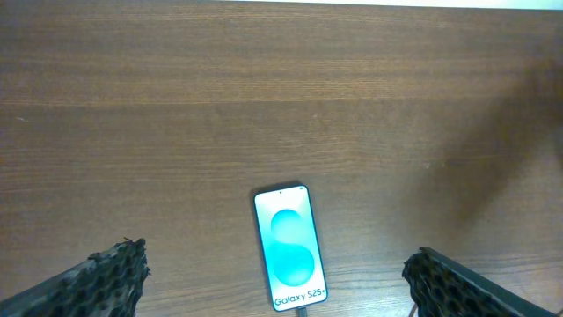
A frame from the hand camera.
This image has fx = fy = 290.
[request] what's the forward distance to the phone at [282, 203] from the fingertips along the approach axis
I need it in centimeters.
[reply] About 24.7 centimetres.
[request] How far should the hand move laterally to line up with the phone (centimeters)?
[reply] Right by 0.1 centimetres.
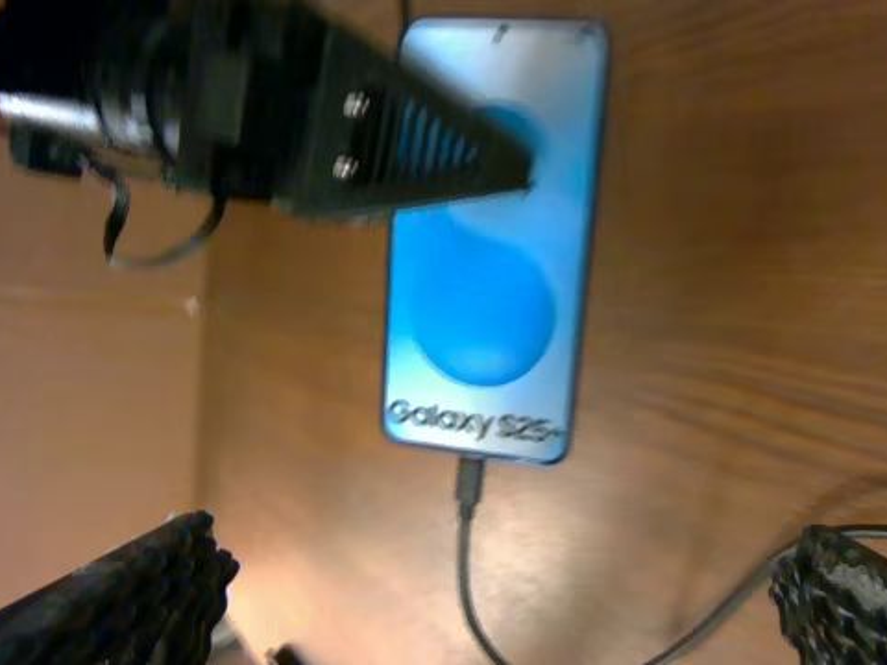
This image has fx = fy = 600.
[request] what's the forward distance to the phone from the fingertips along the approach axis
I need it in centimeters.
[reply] About 13.5 centimetres.
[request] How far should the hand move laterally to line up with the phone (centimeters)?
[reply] Left by 0.9 centimetres.
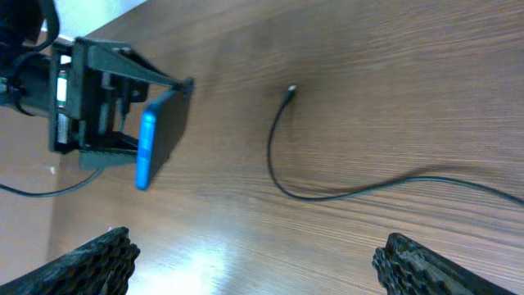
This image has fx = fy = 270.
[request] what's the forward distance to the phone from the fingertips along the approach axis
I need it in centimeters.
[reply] About 13.4 centimetres.
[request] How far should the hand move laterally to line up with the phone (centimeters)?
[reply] Left by 7.8 centimetres.
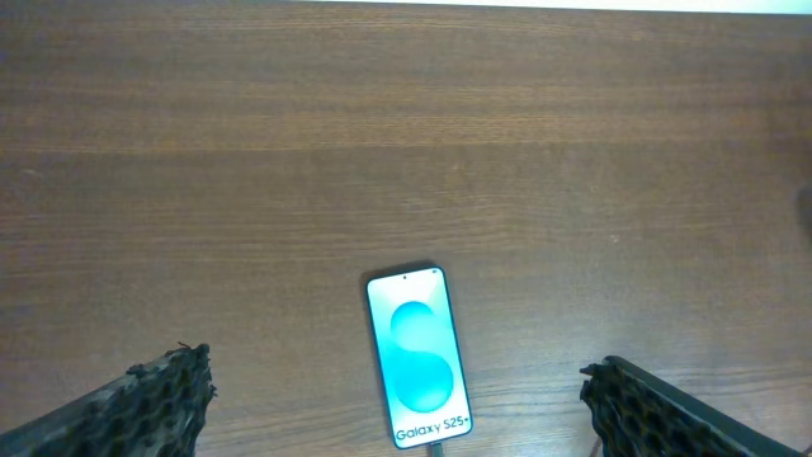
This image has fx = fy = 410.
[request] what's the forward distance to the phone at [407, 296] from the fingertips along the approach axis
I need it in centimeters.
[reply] About 24.6 centimetres.
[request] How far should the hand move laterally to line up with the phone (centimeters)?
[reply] Right by 0.1 centimetres.
